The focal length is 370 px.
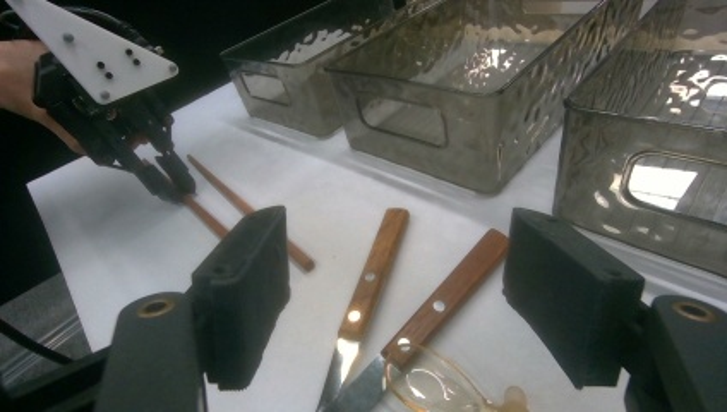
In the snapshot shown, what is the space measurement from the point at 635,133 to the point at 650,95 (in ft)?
0.602

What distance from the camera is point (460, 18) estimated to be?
0.408m

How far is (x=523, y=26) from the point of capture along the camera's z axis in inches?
16.67

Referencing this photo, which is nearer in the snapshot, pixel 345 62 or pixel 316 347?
pixel 316 347

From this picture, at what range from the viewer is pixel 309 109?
0.351 metres

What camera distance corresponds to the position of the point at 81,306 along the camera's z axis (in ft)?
0.882

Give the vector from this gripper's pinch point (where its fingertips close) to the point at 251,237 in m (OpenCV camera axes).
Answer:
(-0.033, 0.000, -0.033)

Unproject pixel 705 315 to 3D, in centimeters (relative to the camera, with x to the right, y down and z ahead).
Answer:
(5.7, 1.8, 6.2)

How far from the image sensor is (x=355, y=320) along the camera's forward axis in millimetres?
194

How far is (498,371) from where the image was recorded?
0.170 meters

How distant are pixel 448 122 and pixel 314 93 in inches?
5.90

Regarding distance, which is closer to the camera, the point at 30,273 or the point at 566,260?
the point at 566,260

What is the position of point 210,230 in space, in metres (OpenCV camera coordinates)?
(-0.124, 0.020, 0.302)

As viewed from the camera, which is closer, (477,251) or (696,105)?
(477,251)

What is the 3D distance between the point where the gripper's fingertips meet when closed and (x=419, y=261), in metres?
0.122

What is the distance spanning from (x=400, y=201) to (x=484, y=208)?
6.0cm

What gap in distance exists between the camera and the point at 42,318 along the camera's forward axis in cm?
119.7

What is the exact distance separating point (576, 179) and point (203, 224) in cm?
27.3

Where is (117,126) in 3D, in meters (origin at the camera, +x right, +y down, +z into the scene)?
(-0.205, -0.067, 0.309)

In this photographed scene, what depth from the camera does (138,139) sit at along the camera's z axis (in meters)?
0.324

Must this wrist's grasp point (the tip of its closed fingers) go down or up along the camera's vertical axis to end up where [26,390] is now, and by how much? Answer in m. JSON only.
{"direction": "down", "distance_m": 0.022}

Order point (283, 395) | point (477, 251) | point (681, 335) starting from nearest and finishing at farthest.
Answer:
point (681, 335) → point (283, 395) → point (477, 251)

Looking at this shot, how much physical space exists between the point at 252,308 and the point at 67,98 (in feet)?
0.970

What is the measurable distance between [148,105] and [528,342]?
332mm

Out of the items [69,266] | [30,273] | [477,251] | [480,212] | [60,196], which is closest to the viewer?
[477,251]

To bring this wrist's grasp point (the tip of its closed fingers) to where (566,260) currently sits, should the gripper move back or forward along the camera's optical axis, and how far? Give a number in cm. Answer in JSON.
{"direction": "back", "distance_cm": 3.5}

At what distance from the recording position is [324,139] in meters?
0.370
